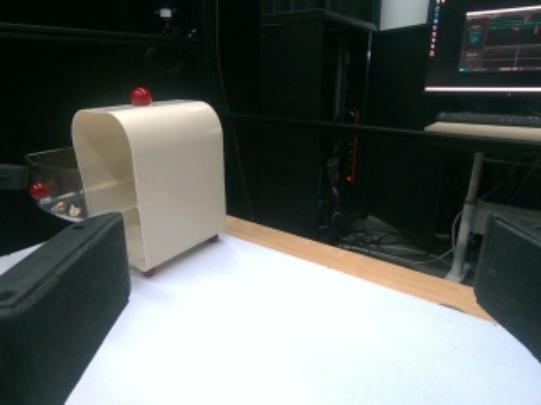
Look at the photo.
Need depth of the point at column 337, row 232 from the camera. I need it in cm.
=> Around 220.9 cm
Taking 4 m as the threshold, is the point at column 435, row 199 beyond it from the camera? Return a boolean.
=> False
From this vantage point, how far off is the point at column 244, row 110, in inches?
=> Around 63.3 in
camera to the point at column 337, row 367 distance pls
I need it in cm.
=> Around 33.8 cm
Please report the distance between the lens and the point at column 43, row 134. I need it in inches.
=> Around 47.8 in
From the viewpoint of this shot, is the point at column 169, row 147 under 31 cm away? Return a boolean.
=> False
